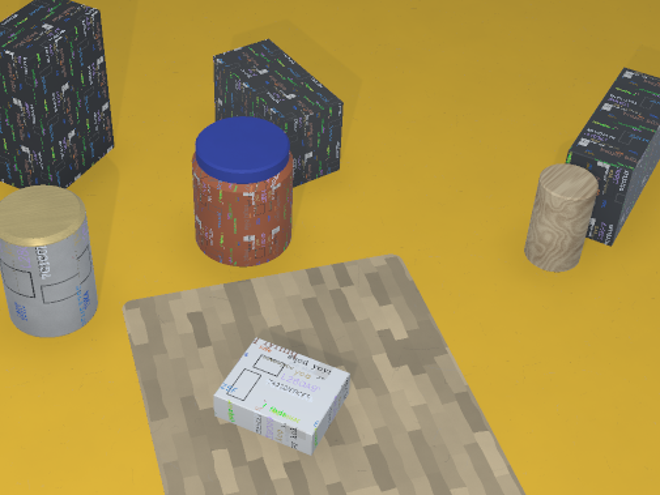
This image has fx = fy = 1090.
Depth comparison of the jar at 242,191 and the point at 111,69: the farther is the point at 111,69.
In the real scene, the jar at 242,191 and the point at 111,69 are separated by 372 millimeters, point to point.
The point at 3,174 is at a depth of 1048 millimeters.
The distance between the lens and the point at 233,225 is 942 millimeters.
